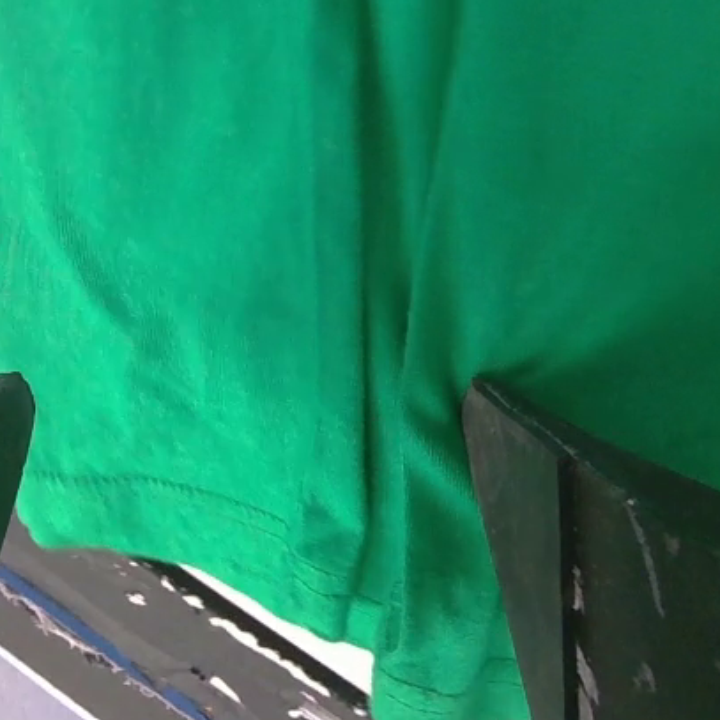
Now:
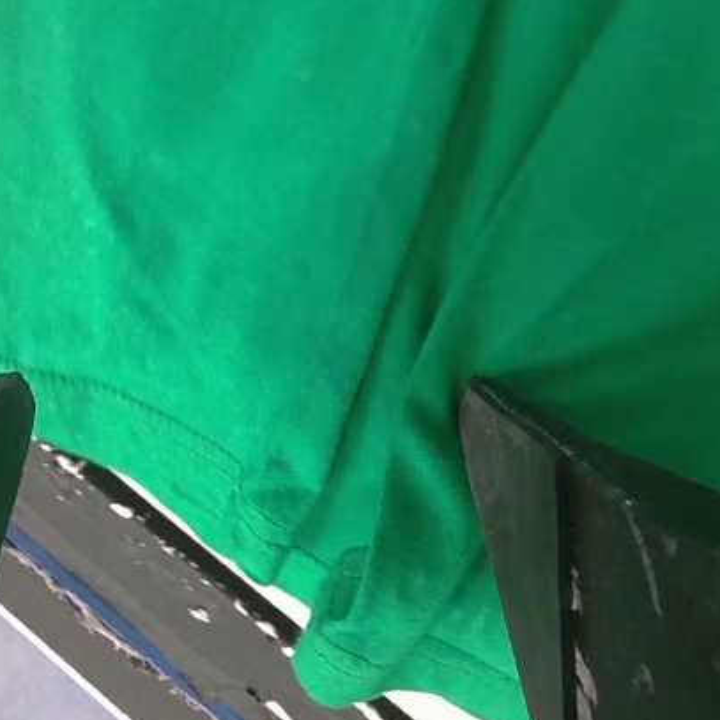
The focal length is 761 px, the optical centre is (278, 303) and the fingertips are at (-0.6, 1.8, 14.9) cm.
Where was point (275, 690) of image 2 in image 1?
[216, 667]
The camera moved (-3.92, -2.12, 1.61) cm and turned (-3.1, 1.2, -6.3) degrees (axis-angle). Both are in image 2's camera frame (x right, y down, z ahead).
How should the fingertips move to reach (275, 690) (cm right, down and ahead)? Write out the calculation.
Same point in image 1: (216, 667)
Lens distortion: small
Without the rotation = (216, 667) rotated by (3.1, -1.2, 6.3) degrees = (165, 609)
Disparity in x = 165 − 275 = -110 px
Pixels from centre = 165 − 278 = -113 px
Depth = (focal length × move right − pixels from centre × move ahead) ÷ disparity = (761 × (-3.92) − (-113) × 1.61) ÷ (-110) = (-2983.12 − (-181.93)) ÷ (-110) = -2801.19 ÷ (-110) = 25.5 cm
Right of the camera = (x − centre x) × depth ÷ focal length = (275 − 278) × 25.5 ÷ 761 = -0.1 cm
Down from the camera = (y − centre y) × depth ÷ focal length = (690 − 303) × 25.5 ÷ 761 = 13.0 cm
From the fingertips = (right, down, depth) − fingertips = (-0.1, 13.0, 25.5) − (-0.6, 1.8, 14.9) = (0.5, 11.2, 10.6) cm
Between the fingers? no
